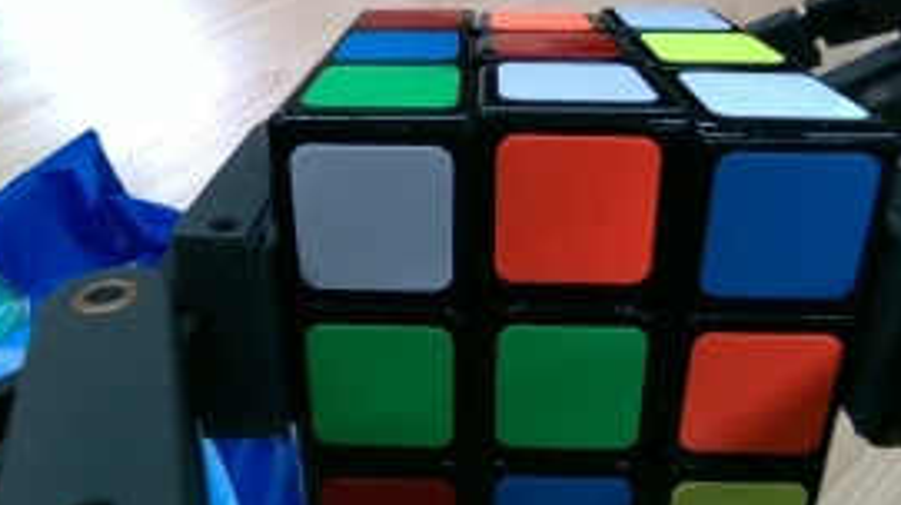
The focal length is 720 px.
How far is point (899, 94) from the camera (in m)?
0.202
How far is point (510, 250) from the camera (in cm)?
6.8
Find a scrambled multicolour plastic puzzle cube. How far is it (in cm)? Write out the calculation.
Pixel: (580, 187)
Opposite edges: (280, 275), (866, 275)
Size in pixels = 866 - 280 = 586 px
Real size ≈ 5.6 cm
Distance = focal length * real size / size in pixels = 720 * 5.6 / 586 = 6.9 cm
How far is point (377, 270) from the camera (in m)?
0.069
